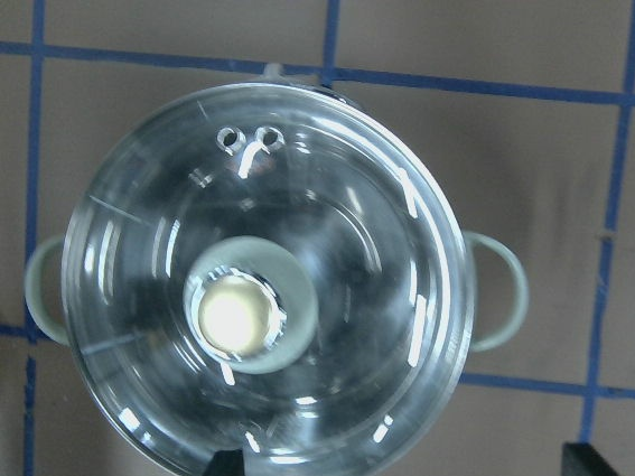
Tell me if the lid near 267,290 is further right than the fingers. no
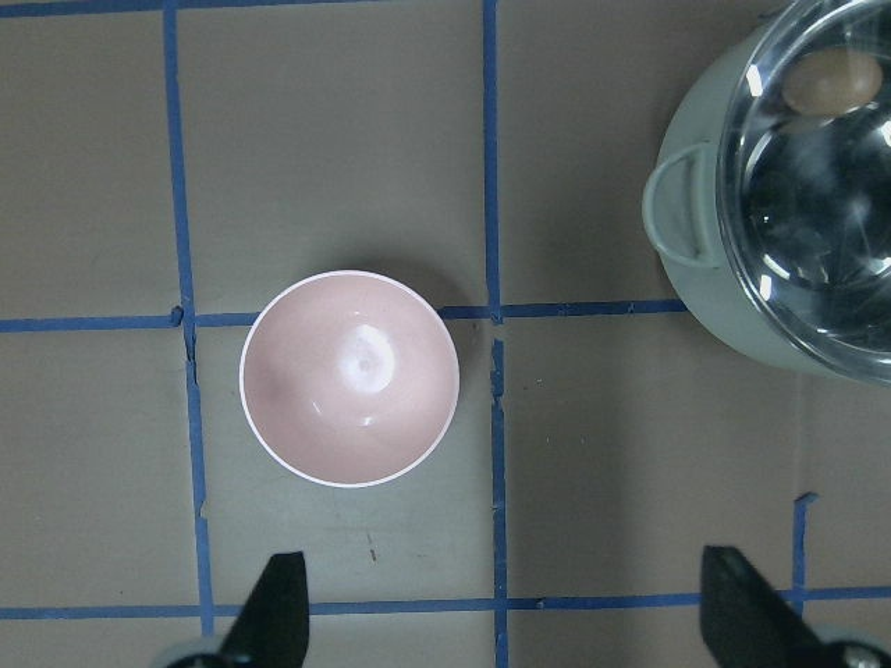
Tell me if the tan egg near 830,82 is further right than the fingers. yes
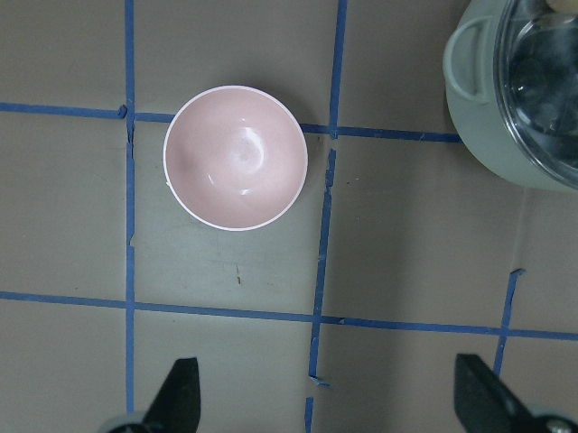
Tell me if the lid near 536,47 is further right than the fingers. yes
